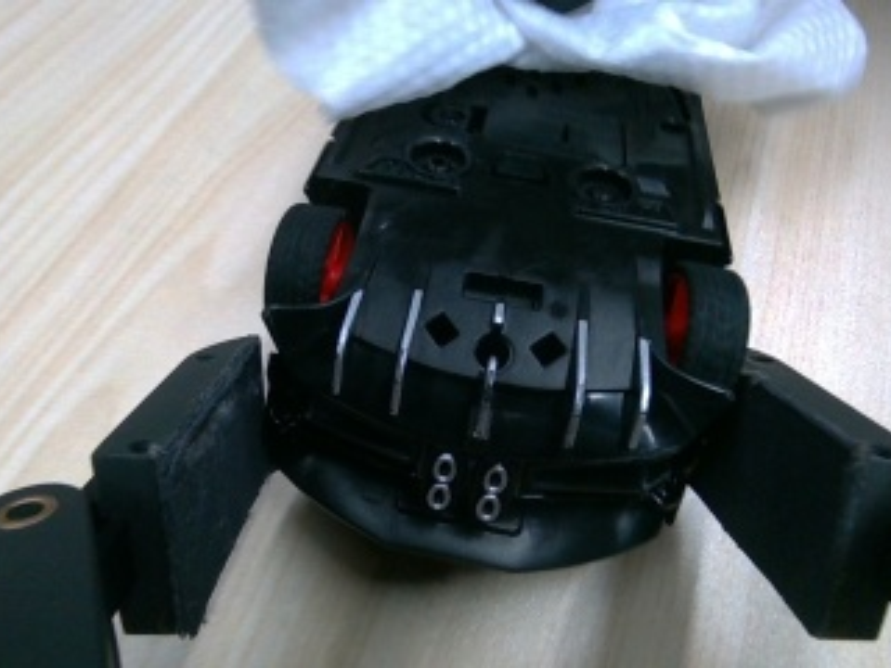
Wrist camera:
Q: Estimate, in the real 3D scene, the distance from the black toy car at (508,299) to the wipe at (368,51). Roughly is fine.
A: 6 centimetres
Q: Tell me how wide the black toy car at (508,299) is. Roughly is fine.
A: 6 centimetres
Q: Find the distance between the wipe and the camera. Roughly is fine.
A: 10 centimetres
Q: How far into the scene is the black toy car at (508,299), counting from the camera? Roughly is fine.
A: 8 centimetres
